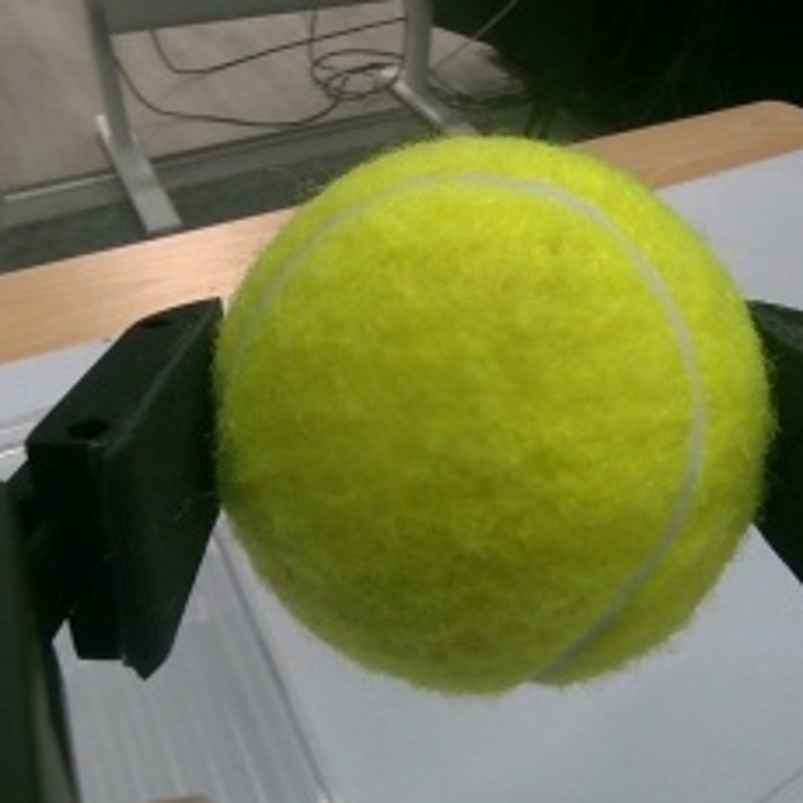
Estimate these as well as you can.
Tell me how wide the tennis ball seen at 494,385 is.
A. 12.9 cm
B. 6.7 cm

B

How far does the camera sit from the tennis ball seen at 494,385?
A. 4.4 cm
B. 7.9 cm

B

